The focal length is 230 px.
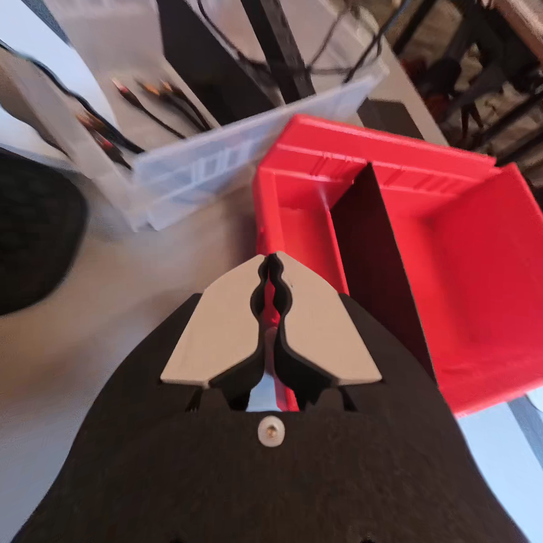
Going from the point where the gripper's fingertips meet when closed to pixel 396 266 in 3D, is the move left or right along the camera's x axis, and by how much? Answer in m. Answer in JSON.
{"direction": "right", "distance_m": 0.106}

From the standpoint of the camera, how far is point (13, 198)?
0.168m

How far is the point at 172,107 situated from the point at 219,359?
30.7 centimetres

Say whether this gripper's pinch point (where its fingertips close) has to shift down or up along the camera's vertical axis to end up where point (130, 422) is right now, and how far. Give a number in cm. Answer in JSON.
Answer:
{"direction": "down", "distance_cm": 4.4}

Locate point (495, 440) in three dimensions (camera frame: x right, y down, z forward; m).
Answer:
(0.256, 0.192, 0.259)

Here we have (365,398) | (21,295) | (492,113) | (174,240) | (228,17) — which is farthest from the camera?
(492,113)

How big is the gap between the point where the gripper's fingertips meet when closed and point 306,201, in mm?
141

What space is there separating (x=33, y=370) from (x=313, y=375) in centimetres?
20.1

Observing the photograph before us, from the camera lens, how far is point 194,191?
191 millimetres

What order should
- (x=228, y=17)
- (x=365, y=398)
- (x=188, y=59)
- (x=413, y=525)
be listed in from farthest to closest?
(x=228, y=17)
(x=188, y=59)
(x=365, y=398)
(x=413, y=525)

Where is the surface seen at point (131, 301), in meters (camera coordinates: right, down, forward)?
(-0.116, 0.025, 0.188)

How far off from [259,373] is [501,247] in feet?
1.105

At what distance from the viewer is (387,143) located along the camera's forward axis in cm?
20.0

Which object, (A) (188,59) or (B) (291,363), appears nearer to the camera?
(B) (291,363)

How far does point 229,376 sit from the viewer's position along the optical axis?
0.066 meters

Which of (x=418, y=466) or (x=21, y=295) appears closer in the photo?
(x=418, y=466)

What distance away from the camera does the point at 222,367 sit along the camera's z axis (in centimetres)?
6.7

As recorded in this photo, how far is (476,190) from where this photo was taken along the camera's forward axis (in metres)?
0.285

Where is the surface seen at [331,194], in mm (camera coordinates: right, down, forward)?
(67, -85, 252)

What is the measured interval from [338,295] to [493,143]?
3225 mm

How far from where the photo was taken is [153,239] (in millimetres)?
210

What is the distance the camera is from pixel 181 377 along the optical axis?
0.064 meters

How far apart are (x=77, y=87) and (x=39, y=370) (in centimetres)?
20.4

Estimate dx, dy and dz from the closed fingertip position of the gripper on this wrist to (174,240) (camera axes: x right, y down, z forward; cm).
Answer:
(-9.1, -2.1, 7.2)

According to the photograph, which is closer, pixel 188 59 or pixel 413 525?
pixel 413 525

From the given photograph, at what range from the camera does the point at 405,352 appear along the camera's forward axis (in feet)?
0.234
